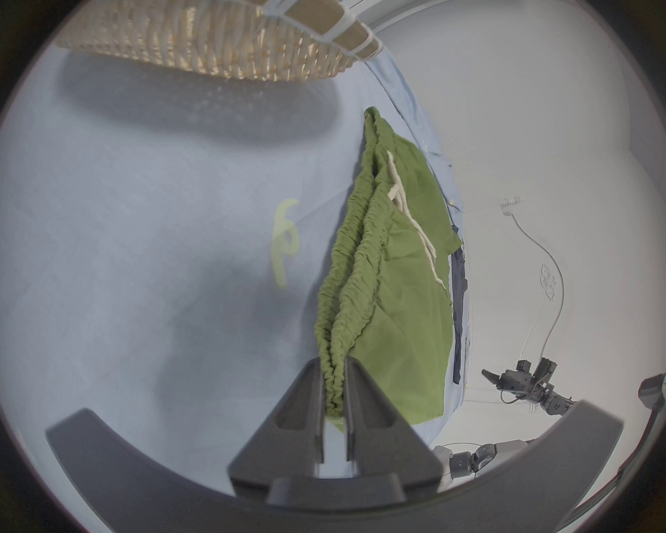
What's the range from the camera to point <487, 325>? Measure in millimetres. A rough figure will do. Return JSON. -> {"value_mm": 821}
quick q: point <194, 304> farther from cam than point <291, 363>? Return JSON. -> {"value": false}
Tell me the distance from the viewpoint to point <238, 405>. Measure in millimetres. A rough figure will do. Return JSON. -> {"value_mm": 68}
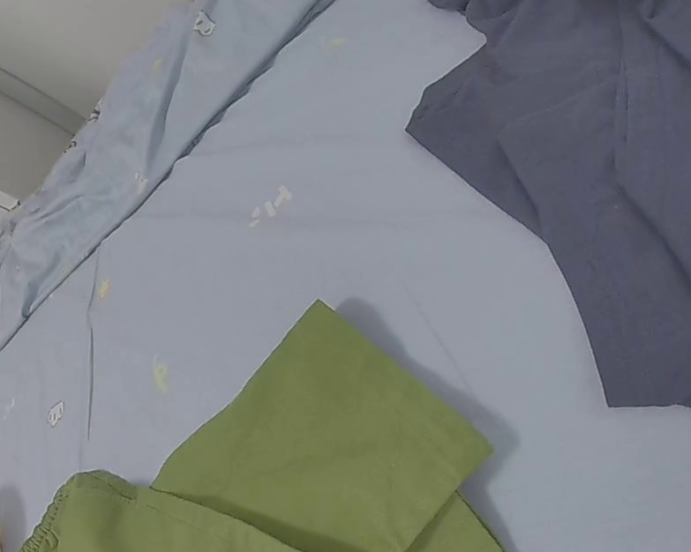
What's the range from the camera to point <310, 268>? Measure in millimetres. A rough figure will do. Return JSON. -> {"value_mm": 385}
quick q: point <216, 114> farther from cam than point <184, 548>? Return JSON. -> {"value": true}
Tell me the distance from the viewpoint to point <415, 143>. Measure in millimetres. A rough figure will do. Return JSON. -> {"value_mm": 390}
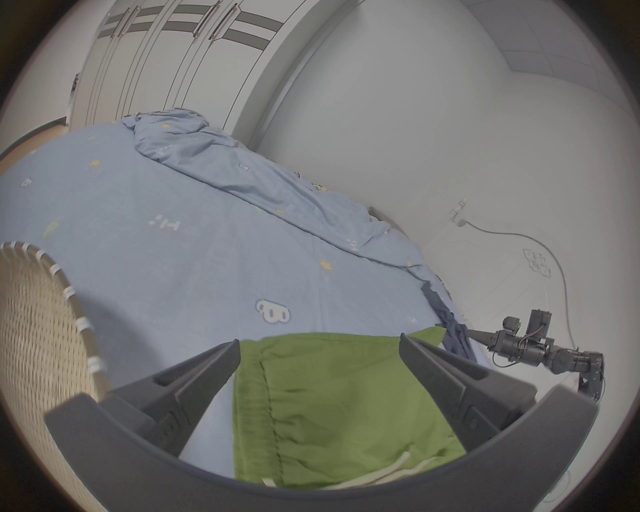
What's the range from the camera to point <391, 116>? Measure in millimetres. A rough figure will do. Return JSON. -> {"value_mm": 1101}
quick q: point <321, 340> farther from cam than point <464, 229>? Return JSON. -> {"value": false}
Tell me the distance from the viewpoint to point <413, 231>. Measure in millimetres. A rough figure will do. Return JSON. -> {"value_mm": 1457}
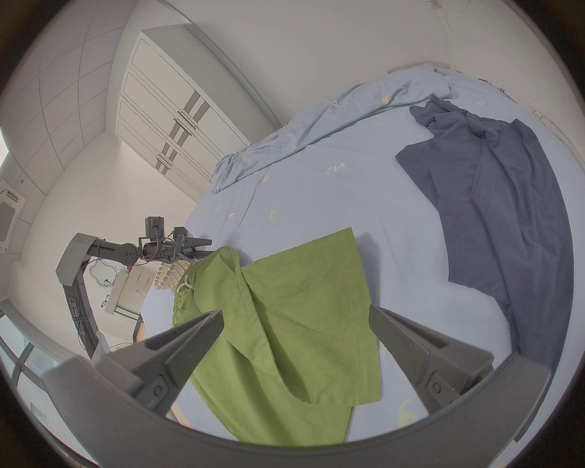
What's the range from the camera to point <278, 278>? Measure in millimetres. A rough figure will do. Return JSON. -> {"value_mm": 226}
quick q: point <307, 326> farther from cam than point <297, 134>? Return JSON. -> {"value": false}
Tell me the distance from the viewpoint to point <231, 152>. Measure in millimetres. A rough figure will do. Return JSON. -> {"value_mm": 1315}
